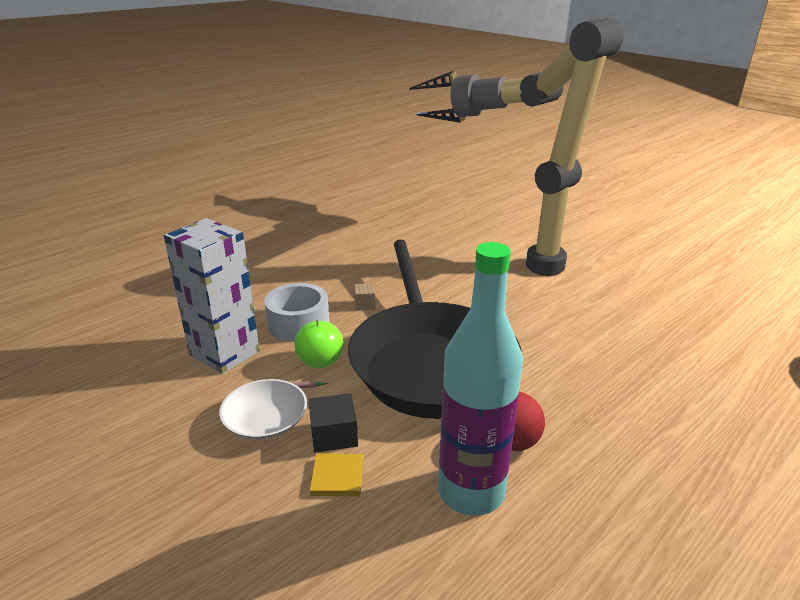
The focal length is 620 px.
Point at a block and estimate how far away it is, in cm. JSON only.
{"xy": [333, 422], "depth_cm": 73.3}
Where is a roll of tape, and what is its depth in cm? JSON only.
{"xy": [294, 301], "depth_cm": 100.8}
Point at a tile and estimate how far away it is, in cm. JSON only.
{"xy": [337, 475], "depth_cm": 70.5}
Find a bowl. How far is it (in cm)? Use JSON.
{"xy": [263, 408], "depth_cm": 80.9}
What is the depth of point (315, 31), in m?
3.674
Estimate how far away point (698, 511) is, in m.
0.675
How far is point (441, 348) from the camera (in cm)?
92.5
